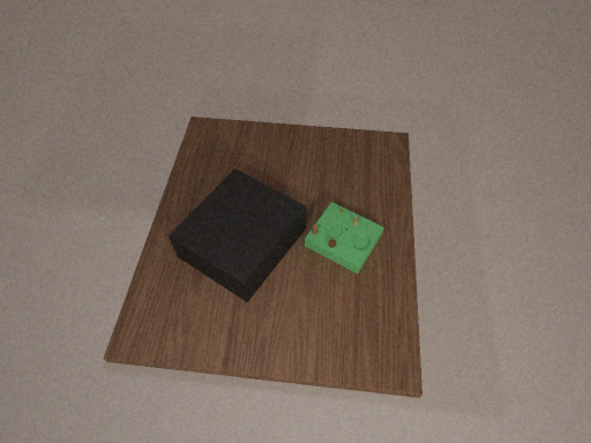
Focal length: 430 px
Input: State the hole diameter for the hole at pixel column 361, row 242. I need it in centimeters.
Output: 5 centimeters
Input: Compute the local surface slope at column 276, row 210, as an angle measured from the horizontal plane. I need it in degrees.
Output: 0°
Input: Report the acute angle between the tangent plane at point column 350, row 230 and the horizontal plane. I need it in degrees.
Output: 2°
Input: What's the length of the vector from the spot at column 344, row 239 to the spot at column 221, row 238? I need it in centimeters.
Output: 30 centimeters
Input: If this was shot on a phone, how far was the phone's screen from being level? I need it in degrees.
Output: 35°
